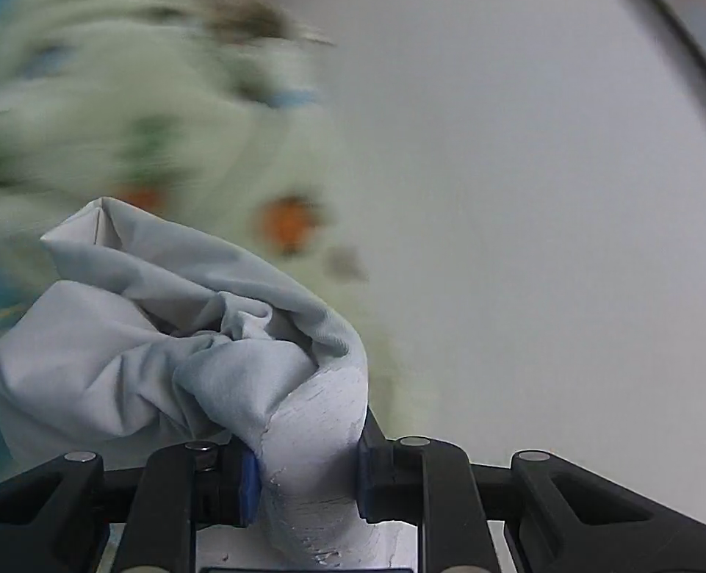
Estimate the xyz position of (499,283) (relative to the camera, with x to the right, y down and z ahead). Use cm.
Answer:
(19.1, -0.3, 69.1)

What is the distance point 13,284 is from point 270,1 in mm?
913

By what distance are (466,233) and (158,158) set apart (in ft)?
1.461

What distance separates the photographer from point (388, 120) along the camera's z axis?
2.764 ft

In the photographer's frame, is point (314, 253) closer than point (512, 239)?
Yes

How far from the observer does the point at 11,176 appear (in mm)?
400

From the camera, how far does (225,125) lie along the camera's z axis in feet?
1.444

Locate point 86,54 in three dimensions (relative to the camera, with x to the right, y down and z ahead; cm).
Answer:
(-23.2, -20.6, 40.9)

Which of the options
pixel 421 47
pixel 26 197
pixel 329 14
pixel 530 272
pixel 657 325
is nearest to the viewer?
pixel 26 197

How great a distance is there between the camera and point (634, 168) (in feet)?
2.178

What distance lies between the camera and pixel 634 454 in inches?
21.91

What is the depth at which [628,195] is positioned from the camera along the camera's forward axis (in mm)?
657

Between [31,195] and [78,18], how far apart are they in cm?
18.4

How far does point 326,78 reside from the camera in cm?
92.7

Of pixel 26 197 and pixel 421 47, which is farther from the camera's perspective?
pixel 421 47

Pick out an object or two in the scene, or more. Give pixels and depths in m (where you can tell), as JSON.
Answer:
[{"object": "pale grey garment", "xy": [172, 343]}, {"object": "blurred pale green garment", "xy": [142, 101], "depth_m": 0.410}, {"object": "white wall", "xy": [488, 144], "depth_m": 0.762}]

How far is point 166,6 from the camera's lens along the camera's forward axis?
524 millimetres

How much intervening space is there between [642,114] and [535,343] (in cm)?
37.0
